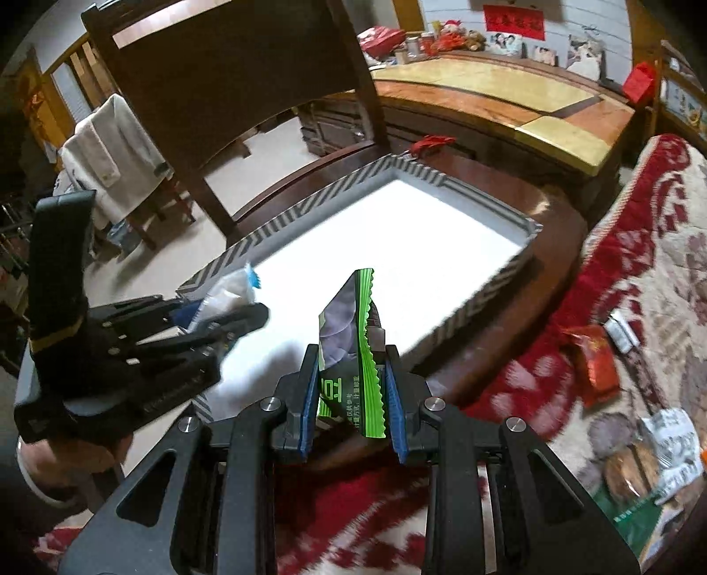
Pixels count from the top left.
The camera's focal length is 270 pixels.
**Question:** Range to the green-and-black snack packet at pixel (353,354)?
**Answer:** 100 millimeters

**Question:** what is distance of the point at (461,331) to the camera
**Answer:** 201 millimeters

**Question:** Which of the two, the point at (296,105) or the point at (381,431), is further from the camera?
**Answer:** the point at (296,105)

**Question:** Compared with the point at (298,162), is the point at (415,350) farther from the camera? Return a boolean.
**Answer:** false

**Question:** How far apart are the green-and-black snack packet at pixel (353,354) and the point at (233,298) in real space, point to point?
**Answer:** 102 millimeters

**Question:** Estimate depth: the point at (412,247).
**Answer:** 267 millimeters

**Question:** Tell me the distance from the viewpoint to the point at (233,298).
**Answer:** 164 millimeters

